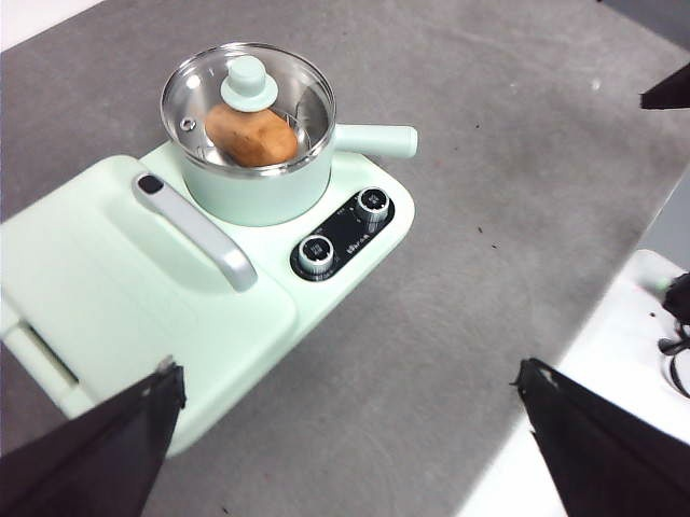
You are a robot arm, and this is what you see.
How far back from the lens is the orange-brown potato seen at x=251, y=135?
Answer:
Approximately 44.1 centimeters.
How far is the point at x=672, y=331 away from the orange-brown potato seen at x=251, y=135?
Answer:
Approximately 48.8 centimeters.
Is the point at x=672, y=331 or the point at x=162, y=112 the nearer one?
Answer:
The point at x=162, y=112.
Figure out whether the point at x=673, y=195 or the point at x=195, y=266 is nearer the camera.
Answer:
The point at x=195, y=266.
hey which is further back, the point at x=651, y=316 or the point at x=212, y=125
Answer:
The point at x=651, y=316.
